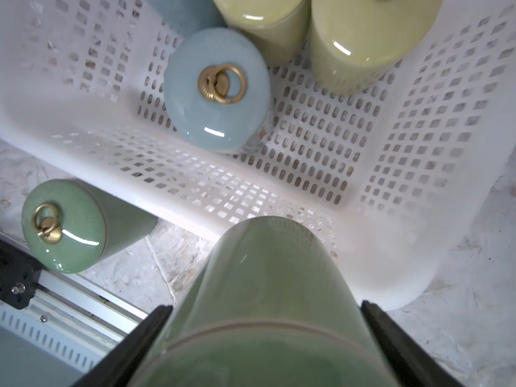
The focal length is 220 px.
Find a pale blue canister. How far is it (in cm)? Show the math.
Position in the image: (217, 79)
Edge pixels: (164, 96), (270, 87)
Size in the image = √((270 − 164)² + (96 − 87)²) = 106 px
Physical size ≈ 7.7 cm
Depth = focal length × physical size / size in the image = 220 × 7.7 / 106 = 16.0 cm
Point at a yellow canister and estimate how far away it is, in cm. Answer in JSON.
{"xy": [363, 33], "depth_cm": 13.6}
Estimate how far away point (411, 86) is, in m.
0.210
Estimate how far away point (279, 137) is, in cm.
24.4
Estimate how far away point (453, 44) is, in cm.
17.8
